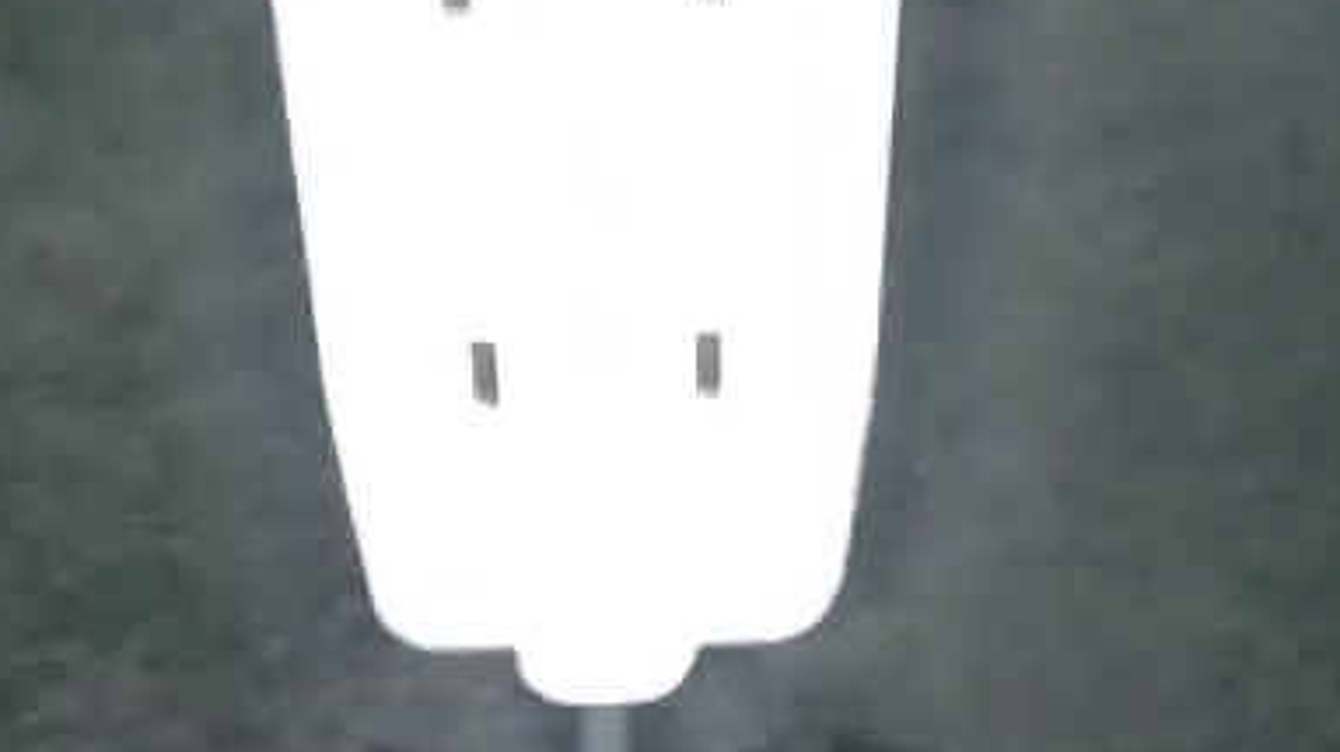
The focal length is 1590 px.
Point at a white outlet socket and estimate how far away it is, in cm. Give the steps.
Location: (579, 204)
Opposite edges: (306, 244), (883, 244)
Size in pixels = 883 - 306 = 577 px
Real size ≈ 3.5 cm
Depth = focal length · real size / size in pixels = 1590 · 3.5 / 577 = 9.6 cm
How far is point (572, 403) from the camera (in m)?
0.10
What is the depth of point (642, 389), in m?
0.10
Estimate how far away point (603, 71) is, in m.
0.09
